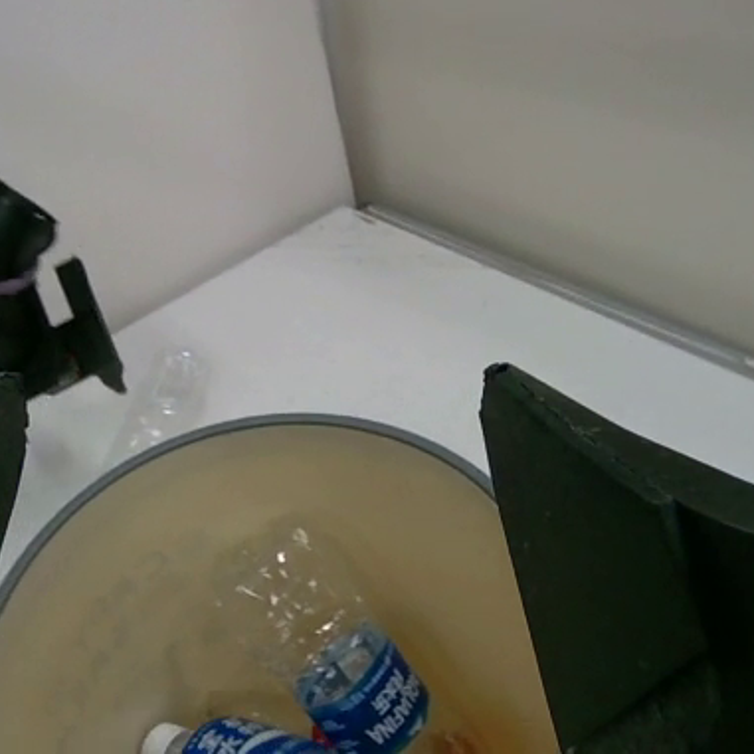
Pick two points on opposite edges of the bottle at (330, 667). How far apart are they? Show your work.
True size ~ 5.5 cm
Edges: (294, 693), (383, 630)
Apparent size = sqrt((383 - 294)**2 + (693 - 630)**2) = 109 px
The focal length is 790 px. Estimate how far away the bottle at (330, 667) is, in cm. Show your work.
Distance = focal length * true size / apparent size = 790 * 5.5 / 109 = 39.9 cm
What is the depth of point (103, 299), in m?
0.913
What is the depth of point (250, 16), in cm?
91.4
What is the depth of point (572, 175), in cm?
81.9
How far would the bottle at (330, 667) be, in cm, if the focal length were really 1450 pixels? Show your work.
Distance = focal length * true size / apparent size = 1450 * 5.5 / 109 = 73.2 cm
